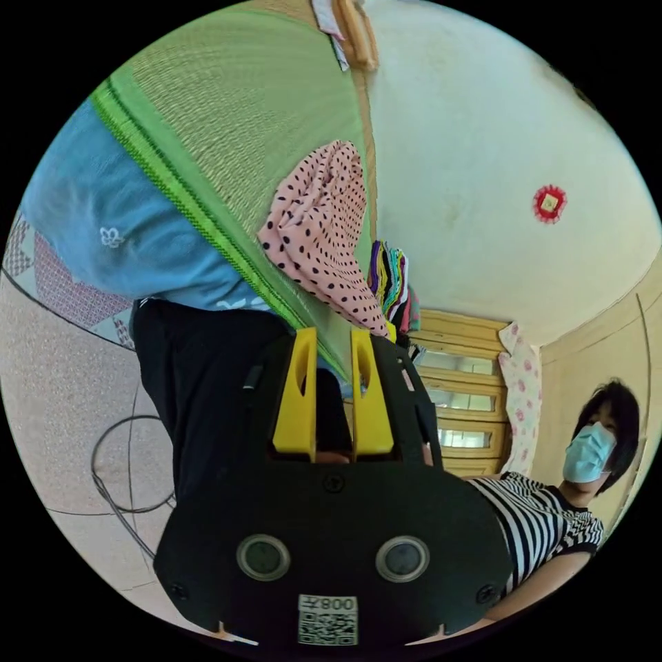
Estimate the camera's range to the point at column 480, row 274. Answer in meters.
1.54 m
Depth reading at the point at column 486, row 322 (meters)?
2.14 m
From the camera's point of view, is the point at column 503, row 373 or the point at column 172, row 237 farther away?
the point at column 503, row 373
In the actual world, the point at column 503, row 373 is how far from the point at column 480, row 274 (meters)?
1.28 m
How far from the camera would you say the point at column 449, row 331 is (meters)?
2.21 m
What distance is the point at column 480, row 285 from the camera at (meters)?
1.68 m
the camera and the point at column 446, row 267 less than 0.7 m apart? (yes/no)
no
